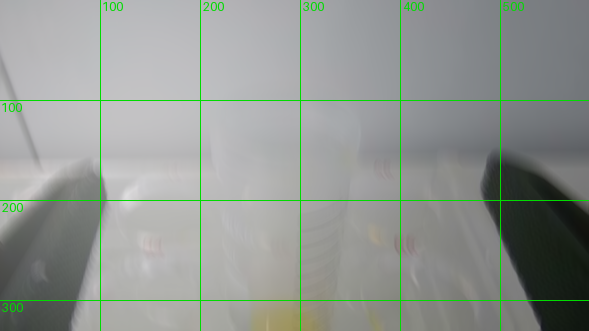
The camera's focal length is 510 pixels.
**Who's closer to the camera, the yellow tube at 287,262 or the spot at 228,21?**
Pretty sure it's the yellow tube at 287,262.

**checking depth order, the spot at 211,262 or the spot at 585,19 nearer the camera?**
The spot at 211,262, it seems.

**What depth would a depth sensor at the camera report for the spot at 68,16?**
About 10 inches.

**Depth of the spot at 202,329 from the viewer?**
The camera is 7 inches from the spot at 202,329.

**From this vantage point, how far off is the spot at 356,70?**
Close to 11 inches.

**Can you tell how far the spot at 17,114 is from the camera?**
It's 11 inches away.

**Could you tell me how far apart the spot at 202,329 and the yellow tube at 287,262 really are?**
I'd say 4 inches.

